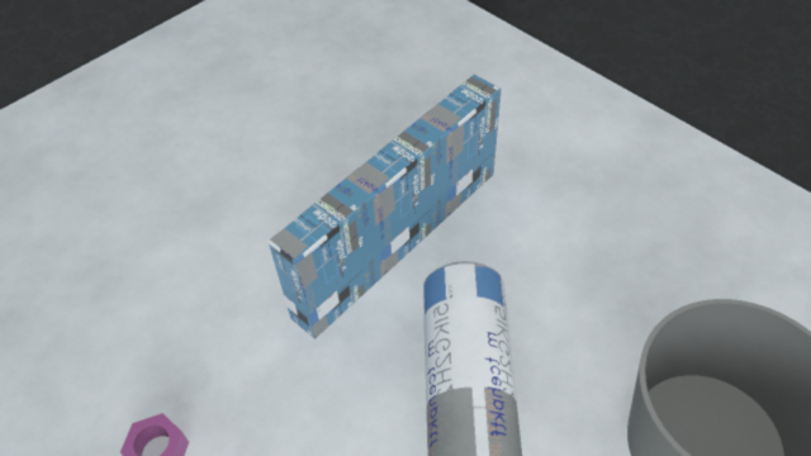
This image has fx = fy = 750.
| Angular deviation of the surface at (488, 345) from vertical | 66° |
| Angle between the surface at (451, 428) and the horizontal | 30° |
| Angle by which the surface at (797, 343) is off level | 84° |
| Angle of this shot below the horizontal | 52° |
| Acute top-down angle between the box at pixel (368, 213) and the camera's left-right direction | 48° |
